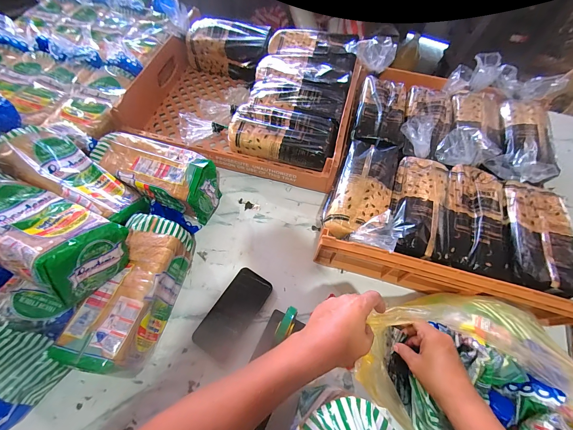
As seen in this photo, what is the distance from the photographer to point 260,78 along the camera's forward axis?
2.387ft

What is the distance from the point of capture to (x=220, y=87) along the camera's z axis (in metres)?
0.860

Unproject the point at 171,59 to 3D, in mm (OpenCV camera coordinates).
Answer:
(-350, -474, 813)

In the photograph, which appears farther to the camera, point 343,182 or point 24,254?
point 343,182

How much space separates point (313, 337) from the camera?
12.28 inches

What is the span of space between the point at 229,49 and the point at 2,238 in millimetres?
707

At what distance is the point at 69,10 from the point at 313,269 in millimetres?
1116

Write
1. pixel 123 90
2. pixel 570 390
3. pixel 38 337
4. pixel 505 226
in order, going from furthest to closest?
pixel 123 90, pixel 505 226, pixel 38 337, pixel 570 390

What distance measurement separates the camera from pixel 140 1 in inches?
33.10

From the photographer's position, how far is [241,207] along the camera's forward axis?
649 millimetres

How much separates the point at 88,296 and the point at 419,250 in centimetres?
56.6

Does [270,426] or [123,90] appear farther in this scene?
[123,90]

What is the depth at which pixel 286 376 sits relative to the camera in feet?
0.916

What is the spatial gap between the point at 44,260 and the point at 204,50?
0.716m

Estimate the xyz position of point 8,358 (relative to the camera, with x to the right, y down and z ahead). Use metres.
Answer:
(-0.420, 0.216, 0.403)

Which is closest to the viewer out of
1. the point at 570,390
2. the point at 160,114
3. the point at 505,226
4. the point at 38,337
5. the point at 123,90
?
the point at 570,390

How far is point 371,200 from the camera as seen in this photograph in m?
0.517

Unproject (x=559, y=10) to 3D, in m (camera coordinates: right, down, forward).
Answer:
(1.204, -0.903, 1.177)

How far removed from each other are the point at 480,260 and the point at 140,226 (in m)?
0.629

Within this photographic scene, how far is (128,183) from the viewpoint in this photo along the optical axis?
55.5cm

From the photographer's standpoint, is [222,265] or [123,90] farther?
[123,90]

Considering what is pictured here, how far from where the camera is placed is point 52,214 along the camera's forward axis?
17.18 inches

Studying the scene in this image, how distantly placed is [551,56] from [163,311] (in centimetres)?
198.3
